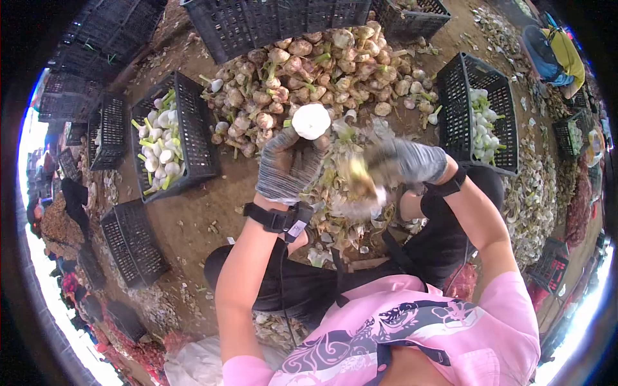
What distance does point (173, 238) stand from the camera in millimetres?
792

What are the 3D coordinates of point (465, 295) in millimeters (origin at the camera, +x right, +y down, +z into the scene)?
(566, 376, 525)

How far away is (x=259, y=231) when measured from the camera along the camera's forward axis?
0.281 meters

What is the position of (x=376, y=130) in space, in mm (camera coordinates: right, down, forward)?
(225, -256, 699)

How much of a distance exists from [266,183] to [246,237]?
0.281ft

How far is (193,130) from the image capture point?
59.4 centimetres

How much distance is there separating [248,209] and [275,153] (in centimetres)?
9.8

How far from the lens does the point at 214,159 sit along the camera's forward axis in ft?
2.299

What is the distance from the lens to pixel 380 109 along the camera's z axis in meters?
0.646

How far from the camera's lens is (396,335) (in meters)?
0.204

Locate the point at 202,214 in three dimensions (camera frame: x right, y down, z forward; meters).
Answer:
(-0.502, 0.076, 0.759)

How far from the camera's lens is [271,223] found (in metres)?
0.285

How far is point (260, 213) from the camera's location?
0.283 m

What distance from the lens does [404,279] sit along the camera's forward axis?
39.7 centimetres
